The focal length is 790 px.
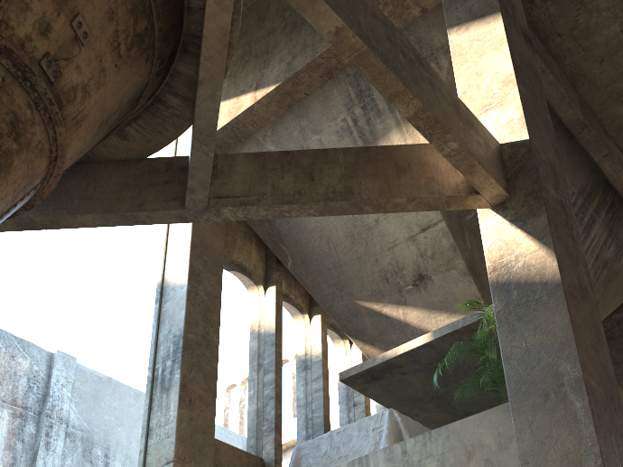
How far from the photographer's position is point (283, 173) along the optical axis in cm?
723

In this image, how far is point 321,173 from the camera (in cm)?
720

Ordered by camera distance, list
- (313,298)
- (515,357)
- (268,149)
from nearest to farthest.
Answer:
(515,357) → (268,149) → (313,298)

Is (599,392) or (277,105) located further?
(277,105)

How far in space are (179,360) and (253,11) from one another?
18.5 ft

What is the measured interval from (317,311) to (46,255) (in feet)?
55.0

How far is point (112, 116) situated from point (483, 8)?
4.33 meters

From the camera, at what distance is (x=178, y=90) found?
22.6 feet

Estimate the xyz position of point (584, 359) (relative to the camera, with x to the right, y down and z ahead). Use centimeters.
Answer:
(203, 92, 577)

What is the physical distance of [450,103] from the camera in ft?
22.1

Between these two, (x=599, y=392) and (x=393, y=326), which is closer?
(x=599, y=392)

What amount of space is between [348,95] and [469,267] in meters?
2.71

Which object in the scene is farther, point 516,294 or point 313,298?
point 313,298

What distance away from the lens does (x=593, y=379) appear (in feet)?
18.8

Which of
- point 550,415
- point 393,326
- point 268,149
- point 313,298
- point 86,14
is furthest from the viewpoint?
point 313,298

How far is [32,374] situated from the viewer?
48912mm

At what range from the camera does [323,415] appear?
419 inches

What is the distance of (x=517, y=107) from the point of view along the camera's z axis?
7475 mm

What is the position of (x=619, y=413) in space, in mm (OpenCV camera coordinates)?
(2363, 1362, 5895)

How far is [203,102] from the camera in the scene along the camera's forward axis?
6.14 m

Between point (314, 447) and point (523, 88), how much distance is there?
13.9ft

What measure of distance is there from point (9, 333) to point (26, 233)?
2602 cm

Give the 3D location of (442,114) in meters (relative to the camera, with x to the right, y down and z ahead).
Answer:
(1.04, -0.93, 6.46)
